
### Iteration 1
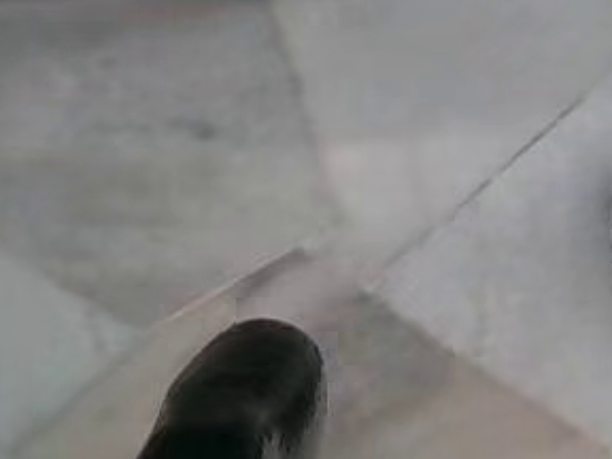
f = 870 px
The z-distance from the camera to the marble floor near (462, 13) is 62.4 cm.
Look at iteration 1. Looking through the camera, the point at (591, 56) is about 59.8 cm away.
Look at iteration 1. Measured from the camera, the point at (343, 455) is 68.5 cm away.

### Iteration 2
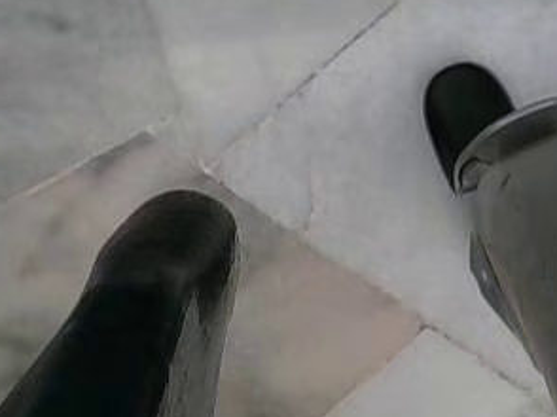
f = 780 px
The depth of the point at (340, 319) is 65.7 cm.

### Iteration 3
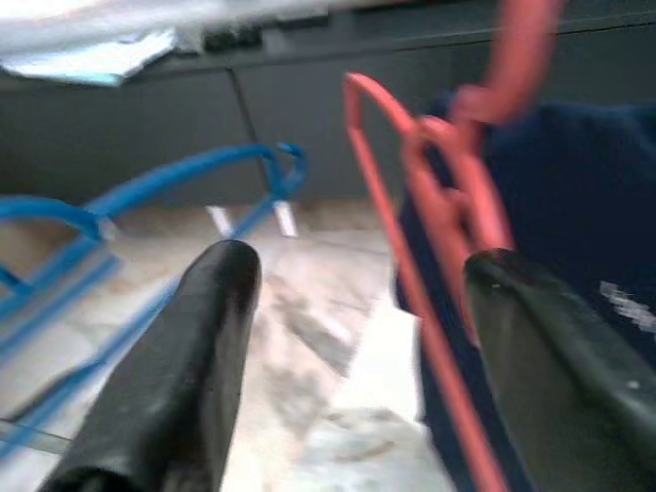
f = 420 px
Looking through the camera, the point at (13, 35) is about 10.3 cm away.
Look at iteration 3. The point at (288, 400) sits 87.4 cm from the camera.
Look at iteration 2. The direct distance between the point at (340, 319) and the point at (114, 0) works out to 32.3 cm.
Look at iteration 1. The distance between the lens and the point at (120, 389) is 74.4 cm.
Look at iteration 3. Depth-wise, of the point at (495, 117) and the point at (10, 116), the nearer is the point at (495, 117).
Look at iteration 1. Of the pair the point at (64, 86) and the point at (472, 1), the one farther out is the point at (64, 86).
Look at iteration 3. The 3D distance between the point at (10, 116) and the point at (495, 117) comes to 107.3 cm.
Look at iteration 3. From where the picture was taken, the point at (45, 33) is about 10.4 cm away.
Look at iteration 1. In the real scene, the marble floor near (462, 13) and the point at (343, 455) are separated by 34.9 cm, point to point.
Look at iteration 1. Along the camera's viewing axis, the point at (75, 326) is 75.1 cm out.
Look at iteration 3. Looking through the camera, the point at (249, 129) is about 84.2 cm away.
